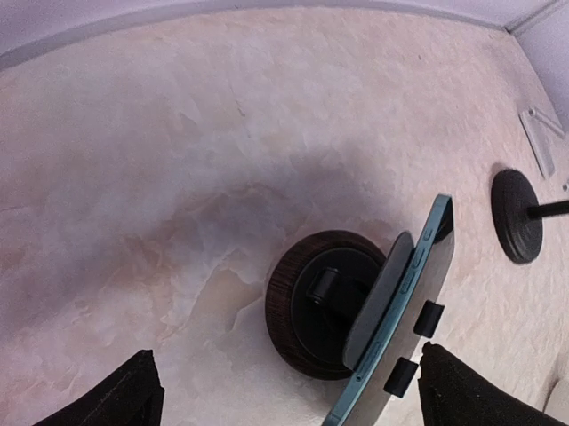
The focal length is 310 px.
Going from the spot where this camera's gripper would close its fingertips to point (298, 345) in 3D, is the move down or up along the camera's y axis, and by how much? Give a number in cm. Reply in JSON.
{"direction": "down", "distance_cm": 2.0}

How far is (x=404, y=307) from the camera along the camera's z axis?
132 millimetres

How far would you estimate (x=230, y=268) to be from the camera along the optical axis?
170 mm

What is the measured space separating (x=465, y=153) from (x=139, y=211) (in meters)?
0.295

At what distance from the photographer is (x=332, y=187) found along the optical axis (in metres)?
0.206

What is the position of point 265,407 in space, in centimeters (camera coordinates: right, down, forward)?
(-1.2, 11.2, 15.8)

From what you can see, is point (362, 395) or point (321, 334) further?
point (321, 334)

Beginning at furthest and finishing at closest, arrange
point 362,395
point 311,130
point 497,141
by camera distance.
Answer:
point 497,141, point 311,130, point 362,395

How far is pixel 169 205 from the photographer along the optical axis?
16.4cm

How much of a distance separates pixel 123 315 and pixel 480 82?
1.499ft

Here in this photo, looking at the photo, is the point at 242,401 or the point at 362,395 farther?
the point at 242,401

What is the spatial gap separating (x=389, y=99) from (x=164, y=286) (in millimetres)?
227

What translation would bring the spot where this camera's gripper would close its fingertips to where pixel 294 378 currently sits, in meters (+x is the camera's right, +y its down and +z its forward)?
(0.004, 0.047, 0.074)

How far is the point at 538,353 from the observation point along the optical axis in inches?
11.02

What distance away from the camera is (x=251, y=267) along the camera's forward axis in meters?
0.174

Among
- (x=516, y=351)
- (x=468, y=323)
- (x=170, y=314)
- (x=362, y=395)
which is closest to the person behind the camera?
(x=362, y=395)

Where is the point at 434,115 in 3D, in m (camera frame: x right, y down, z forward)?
(0.144, -0.095, 0.271)

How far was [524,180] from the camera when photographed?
297 mm

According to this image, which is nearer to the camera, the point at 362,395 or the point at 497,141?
the point at 362,395

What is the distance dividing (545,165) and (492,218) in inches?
8.76

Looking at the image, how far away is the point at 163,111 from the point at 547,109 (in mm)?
699

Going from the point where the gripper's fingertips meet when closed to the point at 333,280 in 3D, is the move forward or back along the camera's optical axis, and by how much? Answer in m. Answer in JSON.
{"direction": "forward", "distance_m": 0.068}

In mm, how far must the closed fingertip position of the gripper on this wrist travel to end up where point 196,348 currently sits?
79

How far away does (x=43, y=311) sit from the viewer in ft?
0.409

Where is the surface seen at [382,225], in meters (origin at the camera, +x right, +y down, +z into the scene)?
(0.069, 0.009, 0.216)

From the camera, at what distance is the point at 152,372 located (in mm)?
91
